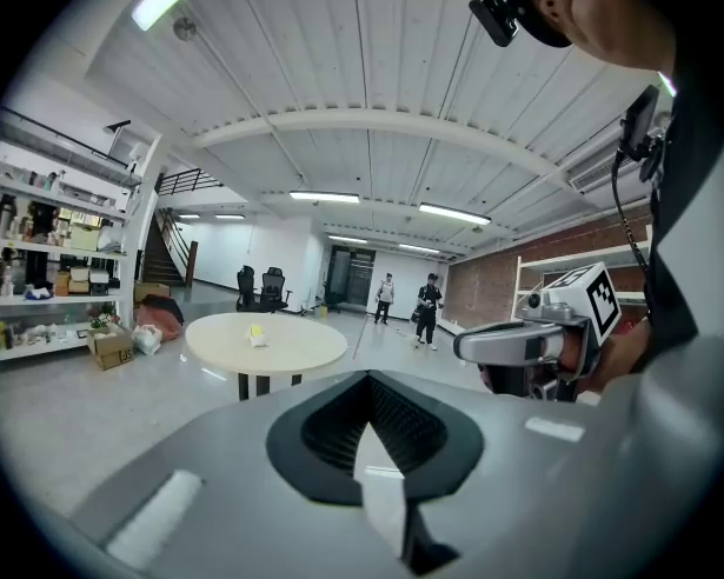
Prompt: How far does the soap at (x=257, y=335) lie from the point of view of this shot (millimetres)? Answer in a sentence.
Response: In this image, the depth of the soap at (x=257, y=335) is roughly 785 mm.

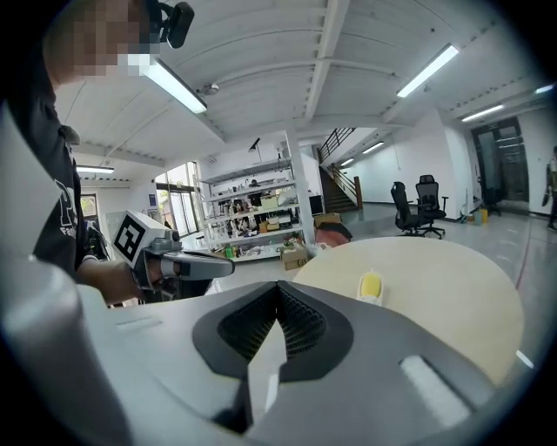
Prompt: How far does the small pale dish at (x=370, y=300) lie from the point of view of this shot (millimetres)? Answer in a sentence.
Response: In this image, the depth of the small pale dish at (x=370, y=300) is roughly 314 mm.

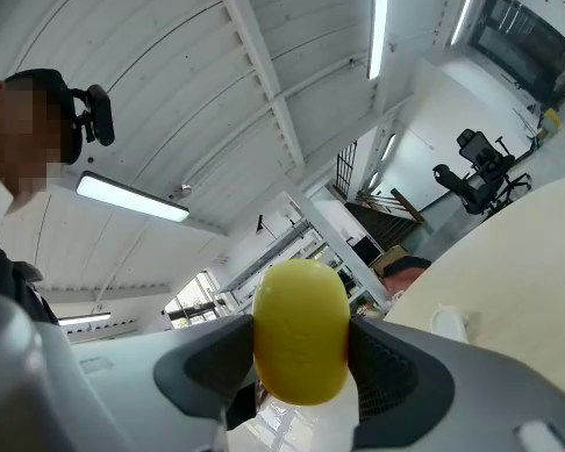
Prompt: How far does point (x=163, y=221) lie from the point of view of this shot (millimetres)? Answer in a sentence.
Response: In this image, the depth of point (x=163, y=221) is roughly 2059 mm.

